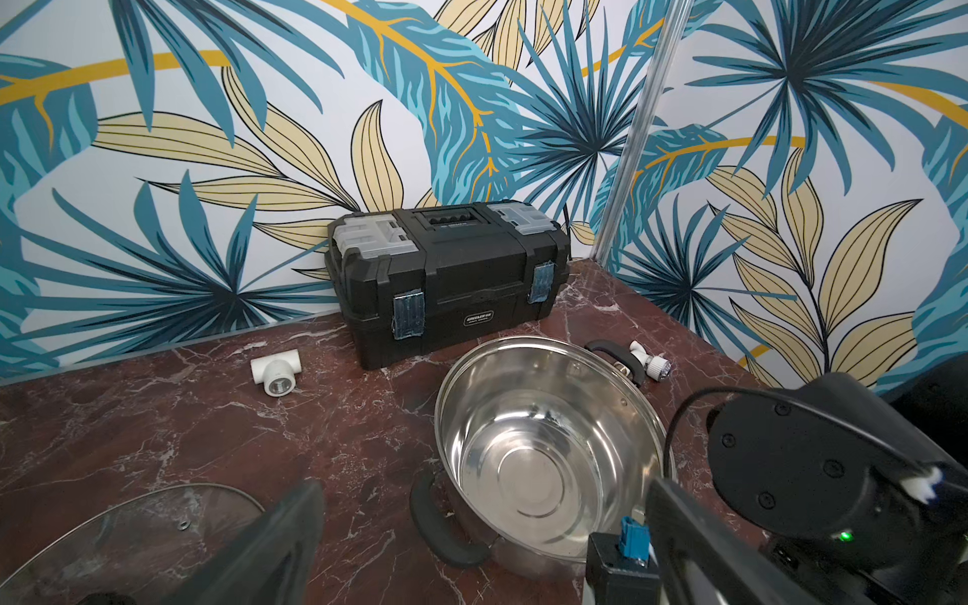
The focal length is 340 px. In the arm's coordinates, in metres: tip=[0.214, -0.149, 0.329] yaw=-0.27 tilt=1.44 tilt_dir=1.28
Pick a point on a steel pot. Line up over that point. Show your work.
Steel pot: at (523, 344)
Going straight down, the gripper lands: below the picture
Error right in the picture ≈ 0.088 m
Error up in the picture ≈ 0.310 m
Picture right, in the arm's axes = (cos(yaw), sin(yaw)) = (cos(-0.27), sin(-0.27)) = (0.964, -0.267)
Picture up, in the arm's axes = (-sin(yaw), cos(yaw)) = (0.267, 0.964)
Move = error right · picture right + error up · picture up = 0.088 · (0.964, -0.267) + 0.310 · (0.267, 0.964) = (0.168, 0.275) m
Goal = tip + move = (0.214, -0.149) + (0.168, 0.275) = (0.382, 0.126) m
Distance to move = √(0.168² + 0.275²) = 0.322 m
Lined up before moving (within 0.02 m)? 0.322 ≥ 0.02, so no
